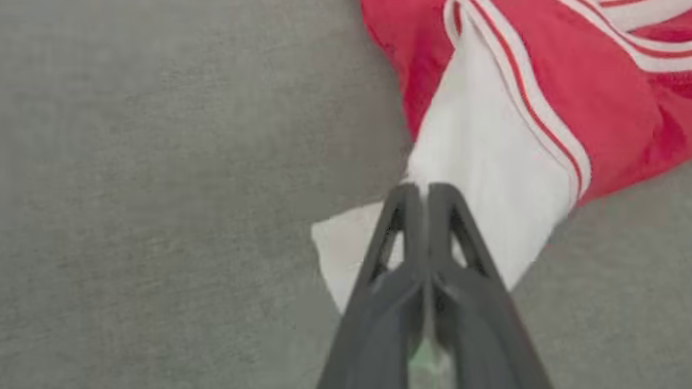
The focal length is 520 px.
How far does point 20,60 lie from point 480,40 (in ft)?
0.725

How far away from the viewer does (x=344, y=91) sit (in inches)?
10.35

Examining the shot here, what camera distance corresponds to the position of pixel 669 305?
8.96 inches

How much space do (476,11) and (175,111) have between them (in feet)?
0.490

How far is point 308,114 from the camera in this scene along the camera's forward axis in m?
0.256

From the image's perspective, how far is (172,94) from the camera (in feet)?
0.852

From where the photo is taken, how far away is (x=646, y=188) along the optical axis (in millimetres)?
247

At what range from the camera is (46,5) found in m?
0.280

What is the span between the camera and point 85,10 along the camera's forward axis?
0.280 m

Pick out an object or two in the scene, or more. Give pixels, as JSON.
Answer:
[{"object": "garment", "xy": [676, 71]}]

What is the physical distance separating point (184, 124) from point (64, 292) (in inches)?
3.31

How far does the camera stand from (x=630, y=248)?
236 mm

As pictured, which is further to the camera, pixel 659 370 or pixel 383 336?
pixel 659 370

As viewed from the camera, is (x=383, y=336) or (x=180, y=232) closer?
(x=383, y=336)

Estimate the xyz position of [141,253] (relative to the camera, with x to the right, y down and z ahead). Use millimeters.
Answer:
(-82, 23, 230)

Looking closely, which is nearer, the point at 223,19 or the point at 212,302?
the point at 212,302

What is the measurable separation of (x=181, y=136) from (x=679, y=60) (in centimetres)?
24.3

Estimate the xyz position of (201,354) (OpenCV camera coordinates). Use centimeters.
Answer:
(-5.4, 6.1, 21.6)
